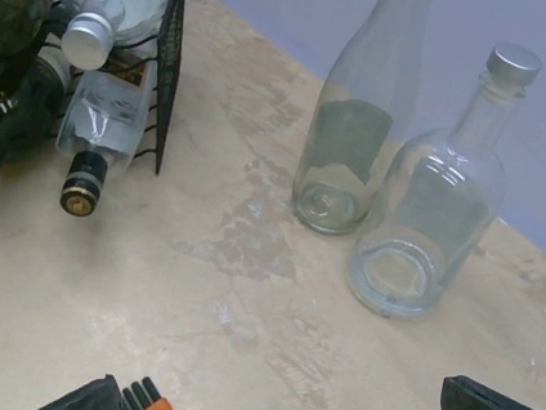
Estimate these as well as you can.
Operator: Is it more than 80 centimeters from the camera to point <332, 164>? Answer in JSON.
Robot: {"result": false}
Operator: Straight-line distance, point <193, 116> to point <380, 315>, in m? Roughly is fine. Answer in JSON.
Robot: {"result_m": 0.32}
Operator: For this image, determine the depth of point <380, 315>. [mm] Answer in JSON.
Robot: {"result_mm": 498}
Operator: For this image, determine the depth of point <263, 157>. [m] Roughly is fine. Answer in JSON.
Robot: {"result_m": 0.63}
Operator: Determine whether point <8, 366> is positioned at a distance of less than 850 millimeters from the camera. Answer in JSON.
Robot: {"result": true}
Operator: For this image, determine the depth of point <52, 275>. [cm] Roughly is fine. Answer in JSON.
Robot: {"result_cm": 46}
